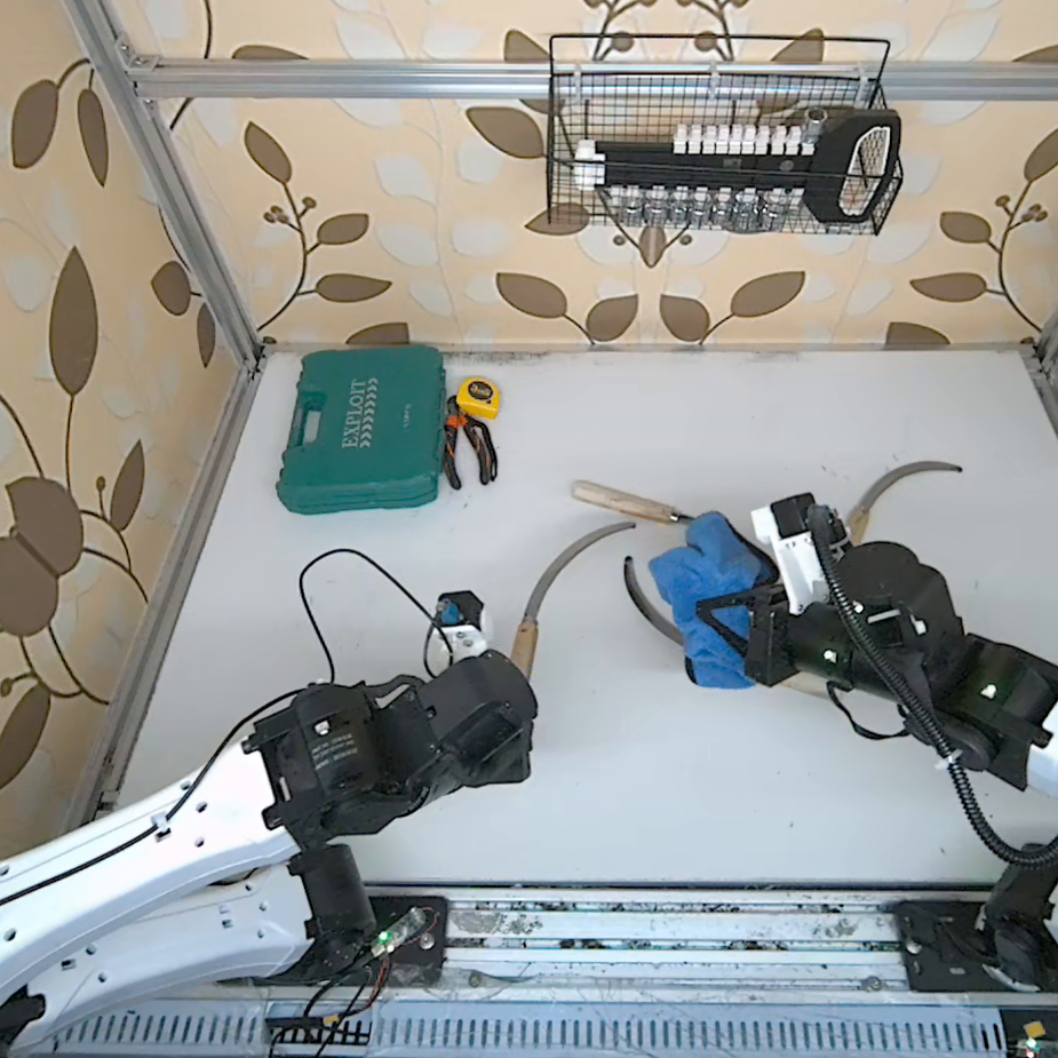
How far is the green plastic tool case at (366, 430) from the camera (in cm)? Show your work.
Endpoints: (287, 430), (445, 430)
Actual span ~ 21.2 cm
Apparent span = 445 - 287 = 158 px
Focal length ~ 840 px
Depth = focal length * actual span / apparent span = 840 * 21.2 / 158 = 112.7 cm
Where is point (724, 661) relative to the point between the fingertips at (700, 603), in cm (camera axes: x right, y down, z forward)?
1.7, 4.5, -2.7
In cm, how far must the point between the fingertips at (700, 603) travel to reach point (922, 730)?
23.8
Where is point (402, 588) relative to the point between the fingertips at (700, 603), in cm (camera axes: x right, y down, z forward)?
-24.4, -3.1, -9.9
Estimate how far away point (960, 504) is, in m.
1.064
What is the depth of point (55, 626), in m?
0.852
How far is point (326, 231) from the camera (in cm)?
111.7
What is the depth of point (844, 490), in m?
1.080
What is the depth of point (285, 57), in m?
0.934
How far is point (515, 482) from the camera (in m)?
1.087
